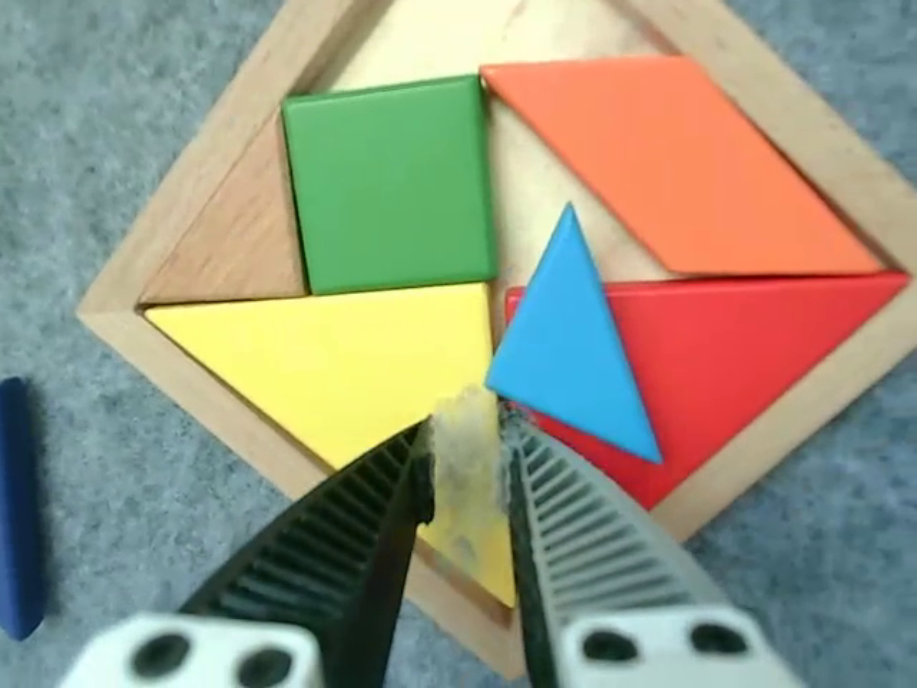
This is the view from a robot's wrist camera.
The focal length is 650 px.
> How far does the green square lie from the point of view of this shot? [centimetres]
11.6
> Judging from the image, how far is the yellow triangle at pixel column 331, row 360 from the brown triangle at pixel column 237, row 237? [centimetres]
2.9
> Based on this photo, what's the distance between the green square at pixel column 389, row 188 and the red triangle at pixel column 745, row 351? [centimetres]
7.0
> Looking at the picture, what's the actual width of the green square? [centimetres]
3.6
